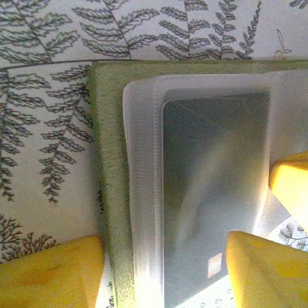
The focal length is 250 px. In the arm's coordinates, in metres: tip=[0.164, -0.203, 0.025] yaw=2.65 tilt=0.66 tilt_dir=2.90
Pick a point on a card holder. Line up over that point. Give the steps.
Card holder: at (109, 160)
Spot straight below the gripper: (152, 236)
Offset right in the image ≈ -0.015 m
Offset up in the image ≈ 0.035 m
Image right, in the arm's axes = (cos(yaw), sin(yaw)) = (cos(2.65), sin(2.65)) = (-0.882, 0.472)
Image up, in the arm's axes = (-sin(yaw), cos(yaw)) = (-0.472, -0.882)
Move = offset right * image right + offset up * image up = -0.015 * (-0.882, 0.472) + 0.035 * (-0.472, -0.882) = (-0.003, -0.038) m
Goal = tip + move = (0.164, -0.203) + (-0.003, -0.038) = (0.161, -0.241) m
Length of the move = sqrt((-0.003)^2 + (-0.038)^2) = 0.038 m
Lined up already (within 0.02 m)? 0.038 >= 0.02, so no
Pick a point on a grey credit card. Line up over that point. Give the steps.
Grey credit card: at (214, 179)
Spot straight below the gripper: (152, 236)
Offset right in the image ≈ 0.034 m
Offset up in the image ≈ 0.016 m
Image right, in the arm's axes = (cos(yaw), sin(yaw)) = (cos(2.65), sin(2.65)) = (-0.882, 0.472)
Image up, in the arm's axes = (-sin(yaw), cos(yaw)) = (-0.472, -0.882)
Move = offset right * image right + offset up * image up = 0.034 * (-0.882, 0.472) + 0.016 * (-0.472, -0.882) = (-0.038, 0.002) m
Goal = tip + move = (0.164, -0.203) + (-0.038, 0.002) = (0.126, -0.201) m
Length of the move = sqrt((-0.038)^2 + 0.002^2) = 0.038 m
Lined up already (within 0.02 m)? 0.038 >= 0.02, so no
